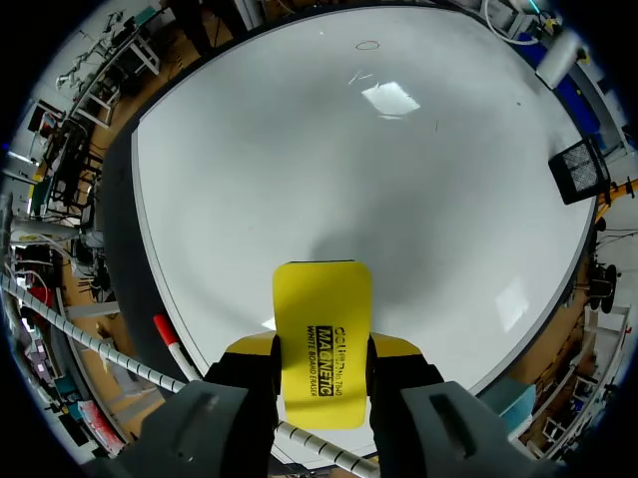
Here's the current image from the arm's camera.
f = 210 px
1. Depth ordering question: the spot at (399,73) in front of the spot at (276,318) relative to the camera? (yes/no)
no
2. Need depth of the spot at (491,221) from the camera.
The camera is separated from the spot at (491,221) by 153 millimetres.
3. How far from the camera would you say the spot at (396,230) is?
The spot at (396,230) lies at roughly 163 millimetres from the camera.
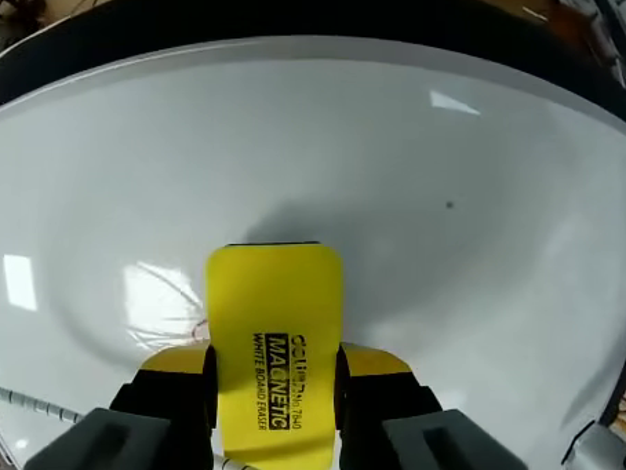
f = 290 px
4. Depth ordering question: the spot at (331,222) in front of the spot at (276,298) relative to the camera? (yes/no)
no
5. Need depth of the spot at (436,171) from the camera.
The camera is separated from the spot at (436,171) by 143 millimetres.
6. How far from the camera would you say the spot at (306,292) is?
The spot at (306,292) lies at roughly 93 millimetres from the camera.
